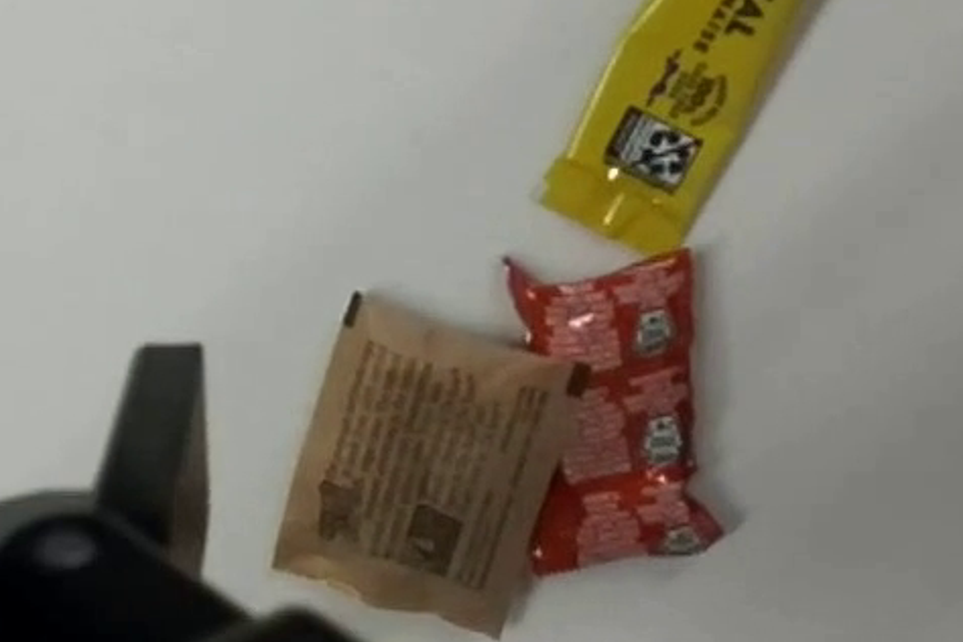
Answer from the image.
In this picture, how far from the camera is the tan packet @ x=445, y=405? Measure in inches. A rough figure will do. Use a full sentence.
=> Along the camera's viewing axis, the tan packet @ x=445, y=405 is 11 in out.
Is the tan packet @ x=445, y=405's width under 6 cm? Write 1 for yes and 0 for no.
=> 1
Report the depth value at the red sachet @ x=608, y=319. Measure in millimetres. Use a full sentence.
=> The red sachet @ x=608, y=319 is at a depth of 286 mm.
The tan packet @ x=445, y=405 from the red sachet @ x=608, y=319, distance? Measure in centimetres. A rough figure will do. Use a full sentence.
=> As the crow flies, the tan packet @ x=445, y=405 to the red sachet @ x=608, y=319 is 4 cm.
